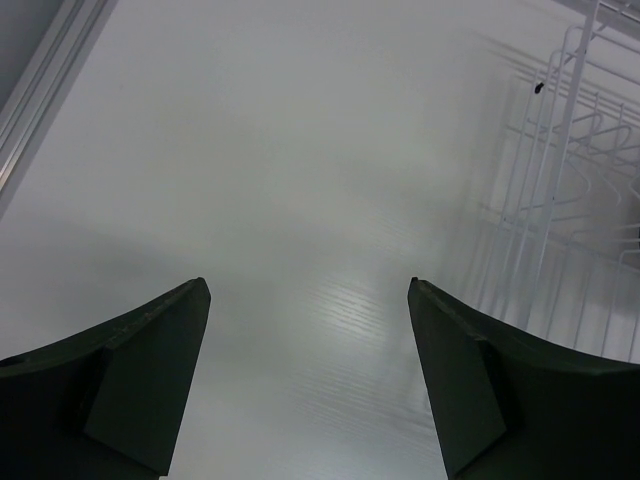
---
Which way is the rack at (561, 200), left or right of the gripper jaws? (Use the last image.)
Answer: For the rack at (561, 200), it's right.
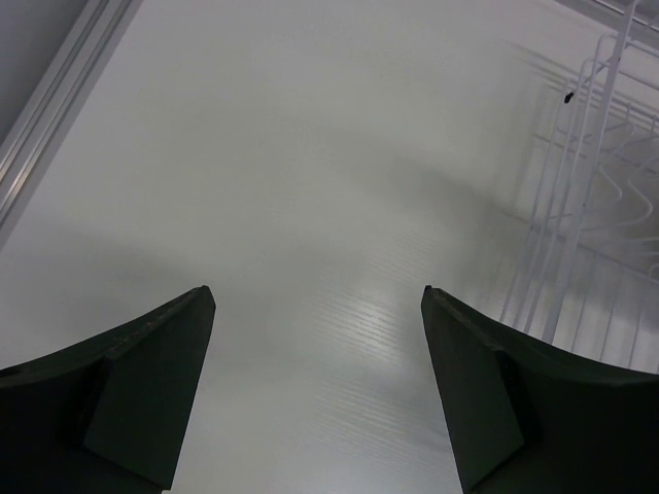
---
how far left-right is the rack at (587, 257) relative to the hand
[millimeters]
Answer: Estimate: 264 millimeters to the right.
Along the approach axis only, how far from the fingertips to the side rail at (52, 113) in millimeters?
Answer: Something like 242 millimeters.
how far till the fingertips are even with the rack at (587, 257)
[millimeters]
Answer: 168 millimeters ahead.
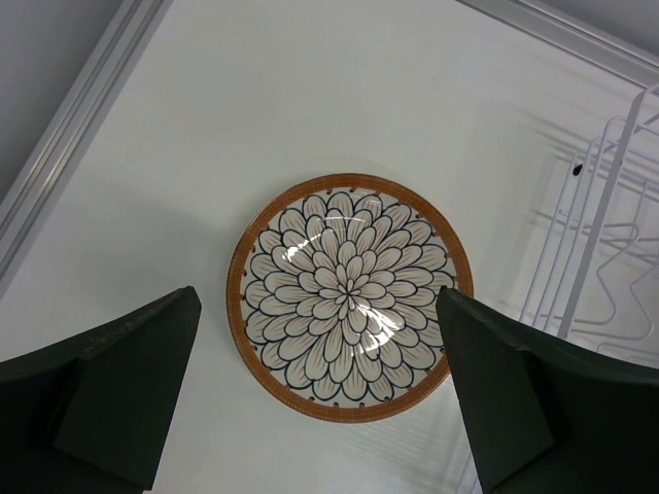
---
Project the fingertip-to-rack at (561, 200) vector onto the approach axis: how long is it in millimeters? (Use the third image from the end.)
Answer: 215 millimeters forward.
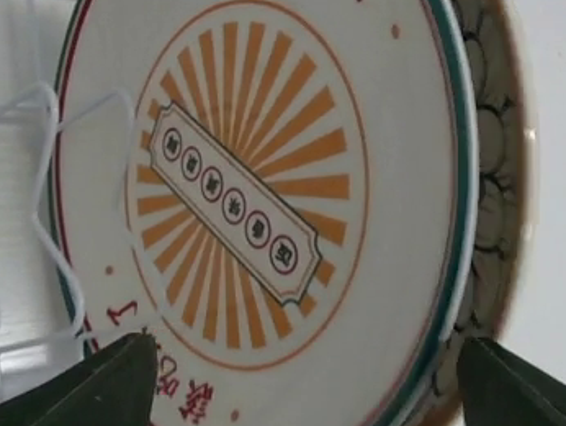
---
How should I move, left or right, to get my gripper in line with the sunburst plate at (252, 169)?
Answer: Going by the photo, left.
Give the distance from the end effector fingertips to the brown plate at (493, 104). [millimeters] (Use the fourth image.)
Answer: Distance is 72 millimeters.
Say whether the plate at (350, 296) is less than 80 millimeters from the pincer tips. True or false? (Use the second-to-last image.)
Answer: False
